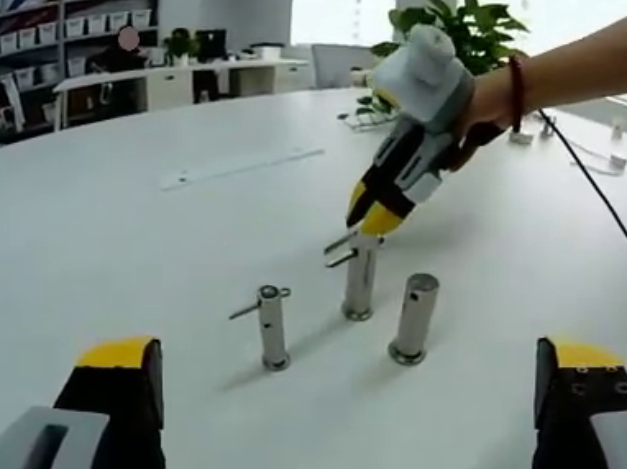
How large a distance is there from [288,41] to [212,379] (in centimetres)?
470.0

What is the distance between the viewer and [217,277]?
299 millimetres

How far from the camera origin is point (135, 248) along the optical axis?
1.077 ft

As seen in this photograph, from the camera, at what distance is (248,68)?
3.402 m

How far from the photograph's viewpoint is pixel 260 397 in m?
0.199

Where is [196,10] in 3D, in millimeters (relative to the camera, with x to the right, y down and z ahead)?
(-1926, -3402, 4378)

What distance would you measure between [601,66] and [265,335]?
1.073 feet

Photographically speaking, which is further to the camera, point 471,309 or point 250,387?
point 471,309

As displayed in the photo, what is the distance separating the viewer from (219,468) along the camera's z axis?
154 millimetres

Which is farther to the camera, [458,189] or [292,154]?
[292,154]

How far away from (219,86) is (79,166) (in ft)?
12.328

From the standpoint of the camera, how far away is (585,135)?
37.57 inches

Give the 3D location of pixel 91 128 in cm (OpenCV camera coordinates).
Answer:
(-60.8, -26.1, 76.7)

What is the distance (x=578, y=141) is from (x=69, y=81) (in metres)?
3.811

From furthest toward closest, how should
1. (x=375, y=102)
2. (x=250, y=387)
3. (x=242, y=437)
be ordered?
(x=375, y=102) > (x=250, y=387) > (x=242, y=437)

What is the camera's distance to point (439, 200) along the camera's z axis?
44.3 cm

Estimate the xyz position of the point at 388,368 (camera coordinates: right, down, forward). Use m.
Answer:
(0.048, 0.091, 0.219)

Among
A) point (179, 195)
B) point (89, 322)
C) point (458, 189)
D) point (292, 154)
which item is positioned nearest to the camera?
point (89, 322)

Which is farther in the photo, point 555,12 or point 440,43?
point 555,12

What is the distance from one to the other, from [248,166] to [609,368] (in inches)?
20.56

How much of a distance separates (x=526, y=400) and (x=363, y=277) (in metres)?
0.146

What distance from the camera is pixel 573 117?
4.329 ft

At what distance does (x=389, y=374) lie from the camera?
215 mm
